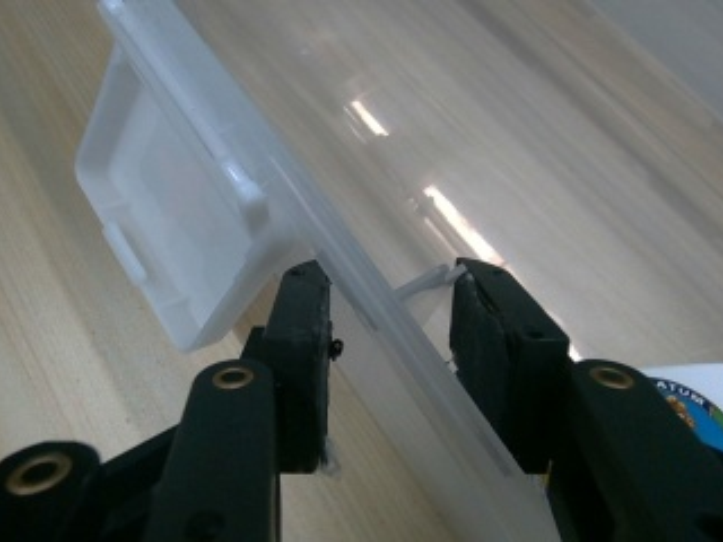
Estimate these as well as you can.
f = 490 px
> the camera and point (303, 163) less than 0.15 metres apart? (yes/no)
No.
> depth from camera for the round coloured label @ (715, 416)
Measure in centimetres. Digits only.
9.7
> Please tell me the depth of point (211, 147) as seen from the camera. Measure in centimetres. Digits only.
8.9
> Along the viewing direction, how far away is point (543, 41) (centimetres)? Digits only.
24.4
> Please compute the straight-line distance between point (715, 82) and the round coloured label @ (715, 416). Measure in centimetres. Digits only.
21.6
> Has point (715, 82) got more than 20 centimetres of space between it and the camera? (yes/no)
Yes.
